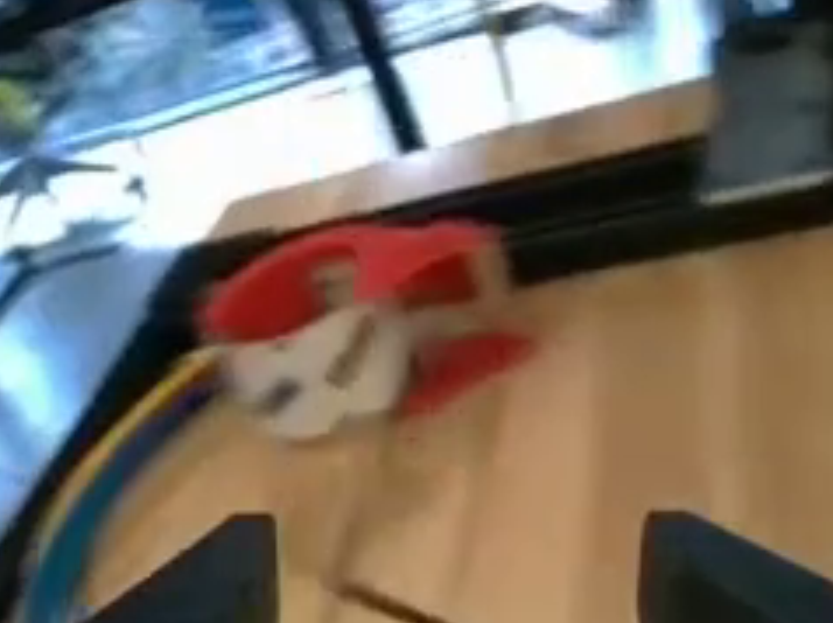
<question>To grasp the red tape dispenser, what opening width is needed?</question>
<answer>3.4 inches</answer>
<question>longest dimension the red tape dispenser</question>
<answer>4.9 inches</answer>
